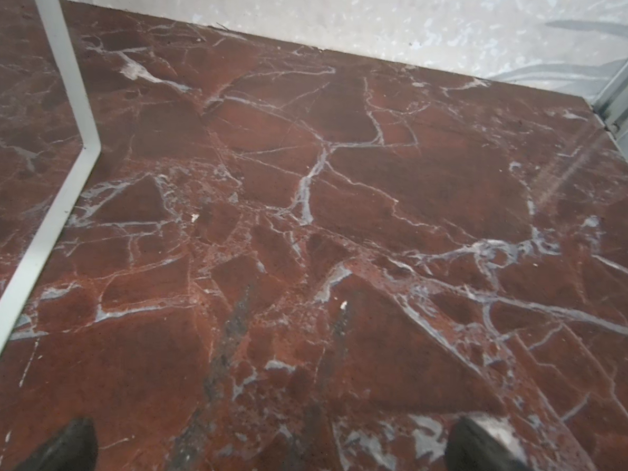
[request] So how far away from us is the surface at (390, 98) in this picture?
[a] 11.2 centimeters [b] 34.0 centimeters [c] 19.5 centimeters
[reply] b
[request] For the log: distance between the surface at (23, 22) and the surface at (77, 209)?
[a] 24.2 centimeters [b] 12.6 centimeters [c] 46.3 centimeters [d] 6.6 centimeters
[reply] a
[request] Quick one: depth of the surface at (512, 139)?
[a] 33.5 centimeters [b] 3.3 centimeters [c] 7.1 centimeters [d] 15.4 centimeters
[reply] a
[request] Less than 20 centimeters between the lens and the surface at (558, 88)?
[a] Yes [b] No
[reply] b
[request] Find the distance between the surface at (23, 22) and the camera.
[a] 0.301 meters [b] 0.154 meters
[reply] a
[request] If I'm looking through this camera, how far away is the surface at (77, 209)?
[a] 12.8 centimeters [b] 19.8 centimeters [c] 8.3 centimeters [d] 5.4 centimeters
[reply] b
